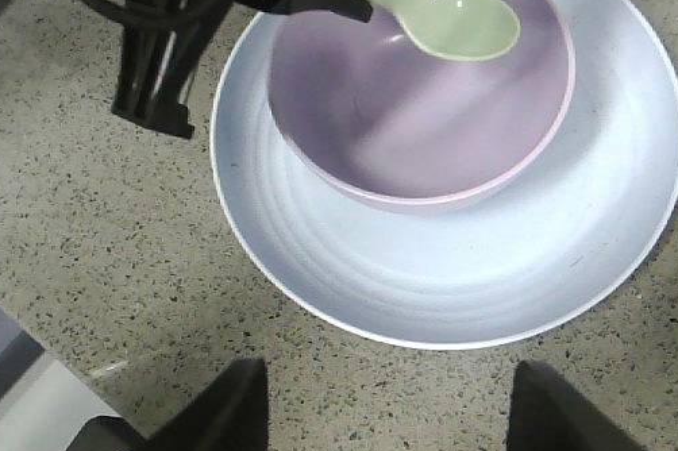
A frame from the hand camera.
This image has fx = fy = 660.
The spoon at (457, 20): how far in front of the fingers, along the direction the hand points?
About 7.6 in.
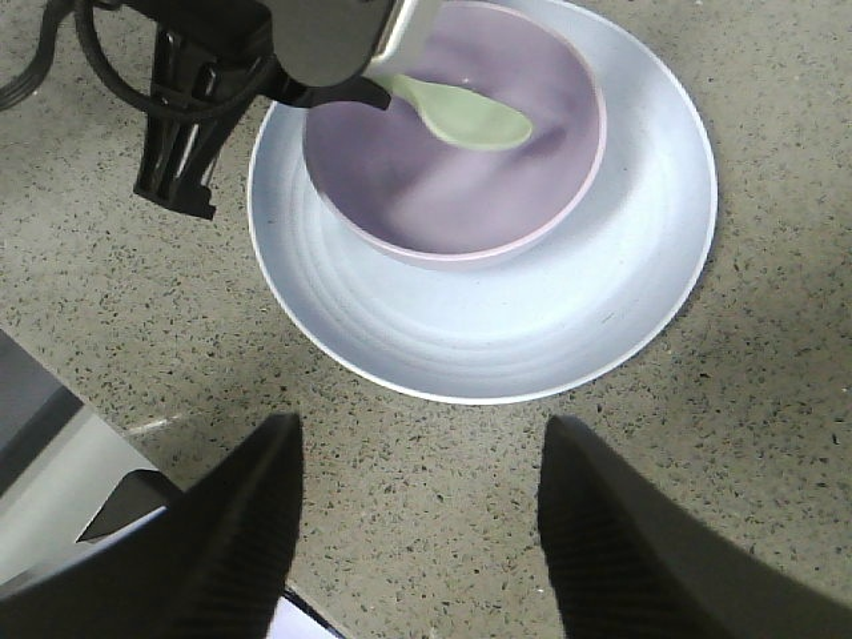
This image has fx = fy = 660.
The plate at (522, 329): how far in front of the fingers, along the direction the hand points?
About 7.3 in.
